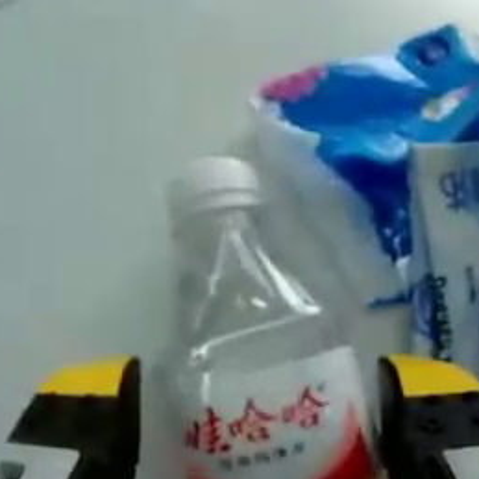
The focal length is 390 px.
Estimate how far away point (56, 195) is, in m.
0.161
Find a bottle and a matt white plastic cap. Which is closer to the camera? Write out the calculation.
Bottle: at (270, 400), depth ≈ 7.9 cm
Matt white plastic cap: at (217, 182), depth ≈ 11.9 cm
Compare the depths: 7.9 < 11.9
Closer to the camera: bottle
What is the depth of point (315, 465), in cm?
7.2
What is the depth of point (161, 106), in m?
0.182
